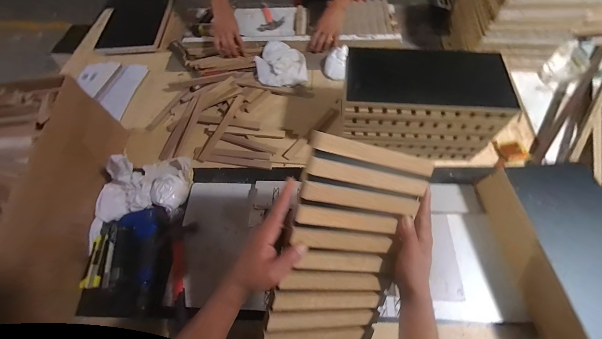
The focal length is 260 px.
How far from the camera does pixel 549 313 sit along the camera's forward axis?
1.592 feet

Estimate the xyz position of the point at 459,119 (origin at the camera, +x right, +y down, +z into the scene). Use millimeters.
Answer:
(353, -112, 569)

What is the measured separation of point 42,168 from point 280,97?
1.953 ft

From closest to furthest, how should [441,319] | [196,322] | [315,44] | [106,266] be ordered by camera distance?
[196,322], [441,319], [106,266], [315,44]

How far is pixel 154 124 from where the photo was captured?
0.809 m

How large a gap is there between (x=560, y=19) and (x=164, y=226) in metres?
1.170

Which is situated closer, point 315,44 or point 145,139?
point 145,139

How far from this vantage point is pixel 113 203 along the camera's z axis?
2.095 ft

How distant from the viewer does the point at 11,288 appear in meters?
0.457

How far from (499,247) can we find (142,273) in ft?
2.702

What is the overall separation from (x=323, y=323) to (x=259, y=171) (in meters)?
0.439

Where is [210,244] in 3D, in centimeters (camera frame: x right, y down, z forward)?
(-21.9, 18.3, 62.1)

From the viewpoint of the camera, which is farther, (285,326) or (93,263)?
(93,263)

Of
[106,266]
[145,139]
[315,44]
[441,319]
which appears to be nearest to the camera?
[441,319]

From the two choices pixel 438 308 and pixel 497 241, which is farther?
pixel 497 241

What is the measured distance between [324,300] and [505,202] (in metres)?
0.473

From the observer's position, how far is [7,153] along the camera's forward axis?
54.1cm

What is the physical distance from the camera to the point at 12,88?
59.7 centimetres

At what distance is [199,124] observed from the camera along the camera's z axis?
78.6 cm

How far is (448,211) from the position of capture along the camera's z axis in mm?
606

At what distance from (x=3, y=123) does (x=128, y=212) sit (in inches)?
12.07

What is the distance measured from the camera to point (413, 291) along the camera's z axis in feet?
1.150

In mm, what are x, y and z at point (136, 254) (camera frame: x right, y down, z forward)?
(-390, 200, 606)
